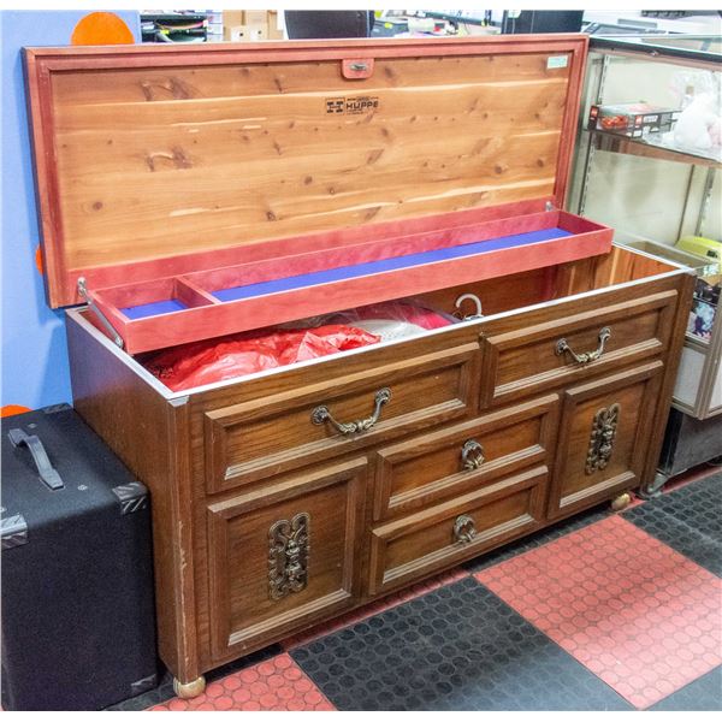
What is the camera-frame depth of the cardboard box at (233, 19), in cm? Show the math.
Edge pixels: (222, 18), (244, 18)
Real size across the line of sight ≈ 13.5 cm
Apparent size = 244 − 222 = 22 px
Focal length ≈ 900 px
Distance from the camera = focal length × real size / apparent size = 900 × 13.5 / 22 = 552.3 cm
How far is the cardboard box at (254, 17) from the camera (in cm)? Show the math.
Edge pixels: (243, 16), (267, 16)
Real size across the line of sight ≈ 14.6 cm
Apparent size = 267 − 243 = 24 px
Distance from the camera = focal length × real size / apparent size = 900 × 14.6 / 24 = 547.5 cm
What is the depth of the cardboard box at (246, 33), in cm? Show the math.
Edge pixels: (225, 34), (266, 33)
Real size across the line of sight ≈ 24.4 cm
Apparent size = √((266 − 225)² + (34 − 33)²) = 41 px
Distance from the camera = focal length × real size / apparent size = 900 × 24.4 / 41 = 535.6 cm
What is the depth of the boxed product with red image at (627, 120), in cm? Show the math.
Edge pixels: (588, 119), (676, 119)
Real size across the line of sight ≈ 26.1 cm
Apparent size = 676 − 588 = 88 px
Distance from the camera = focal length × real size / apparent size = 900 × 26.1 / 88 = 266.9 cm
